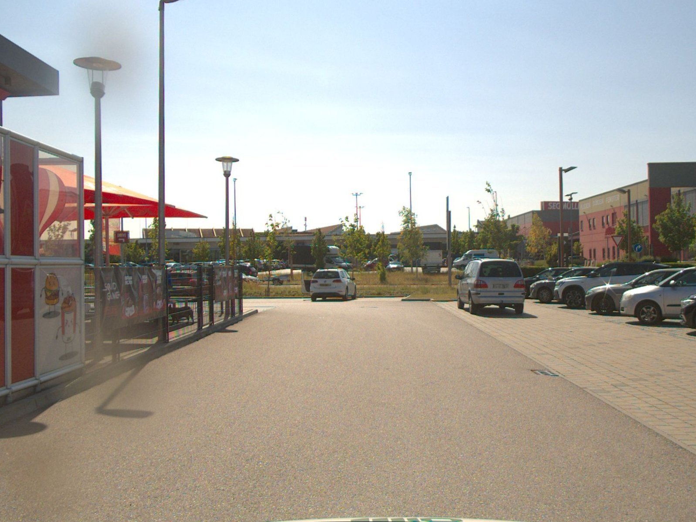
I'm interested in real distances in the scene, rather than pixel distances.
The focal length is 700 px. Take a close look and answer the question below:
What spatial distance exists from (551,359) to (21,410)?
827 cm

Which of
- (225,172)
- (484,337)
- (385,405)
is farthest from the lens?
(225,172)

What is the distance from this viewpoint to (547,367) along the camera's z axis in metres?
10.7

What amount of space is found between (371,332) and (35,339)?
29.9ft

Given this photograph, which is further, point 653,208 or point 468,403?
point 653,208

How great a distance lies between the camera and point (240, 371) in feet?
32.0

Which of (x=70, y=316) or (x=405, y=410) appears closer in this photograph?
(x=405, y=410)

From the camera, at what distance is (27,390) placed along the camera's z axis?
722 centimetres

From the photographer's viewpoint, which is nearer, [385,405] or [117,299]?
[385,405]

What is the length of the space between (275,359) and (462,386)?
3416 mm

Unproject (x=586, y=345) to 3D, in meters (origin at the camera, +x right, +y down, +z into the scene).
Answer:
(4.65, 1.56, 13.60)

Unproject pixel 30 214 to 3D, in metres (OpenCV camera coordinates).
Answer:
(-3.26, -0.46, 7.31)

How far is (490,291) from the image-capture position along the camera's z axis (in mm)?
22345

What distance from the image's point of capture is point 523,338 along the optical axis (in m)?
14.9

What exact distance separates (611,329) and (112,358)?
1196 cm

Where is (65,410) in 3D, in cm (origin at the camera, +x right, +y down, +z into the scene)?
(-277, 140, 699)

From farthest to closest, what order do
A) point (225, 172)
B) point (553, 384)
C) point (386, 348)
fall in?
point (225, 172)
point (386, 348)
point (553, 384)

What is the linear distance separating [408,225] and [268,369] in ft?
201

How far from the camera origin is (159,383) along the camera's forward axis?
28.5 feet

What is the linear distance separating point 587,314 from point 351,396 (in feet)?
50.9

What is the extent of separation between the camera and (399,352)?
12.1 meters

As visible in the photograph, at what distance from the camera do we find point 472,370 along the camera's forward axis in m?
10.2

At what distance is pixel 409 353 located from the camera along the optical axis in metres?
12.1
